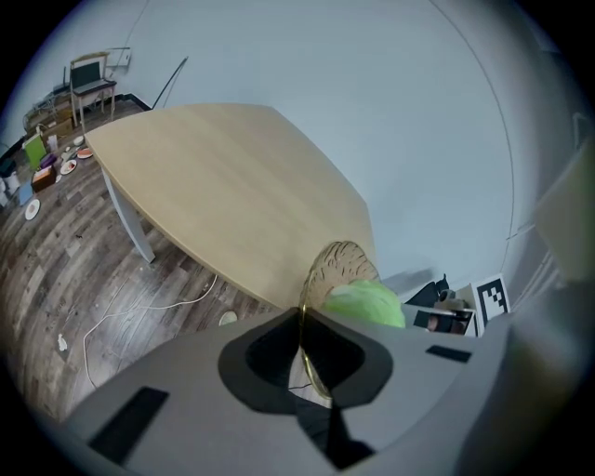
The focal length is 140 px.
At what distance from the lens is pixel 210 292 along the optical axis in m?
0.742

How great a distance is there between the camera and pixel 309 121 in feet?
2.476

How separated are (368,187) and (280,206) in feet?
2.933

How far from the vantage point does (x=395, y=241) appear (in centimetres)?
121.5

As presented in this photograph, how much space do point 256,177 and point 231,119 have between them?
284 mm

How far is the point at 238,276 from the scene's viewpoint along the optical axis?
203 millimetres

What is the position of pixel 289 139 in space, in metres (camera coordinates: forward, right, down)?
(0.597, -0.042, -0.477)

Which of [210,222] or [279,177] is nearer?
[210,222]

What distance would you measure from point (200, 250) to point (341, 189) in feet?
2.446

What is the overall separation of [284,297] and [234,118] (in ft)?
1.937

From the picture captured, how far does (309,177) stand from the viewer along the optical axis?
0.531m

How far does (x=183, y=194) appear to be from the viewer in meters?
0.190

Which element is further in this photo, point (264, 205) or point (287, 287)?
point (264, 205)

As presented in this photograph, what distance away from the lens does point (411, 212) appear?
97.3 cm

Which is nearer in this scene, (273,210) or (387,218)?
(273,210)

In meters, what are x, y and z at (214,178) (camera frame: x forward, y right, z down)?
(0.244, -0.168, -0.119)

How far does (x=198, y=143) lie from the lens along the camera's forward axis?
24.6 cm

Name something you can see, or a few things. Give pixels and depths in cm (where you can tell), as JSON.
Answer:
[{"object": "table", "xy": [215, 187], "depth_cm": 23.8}, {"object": "cabbage", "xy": [367, 302]}]
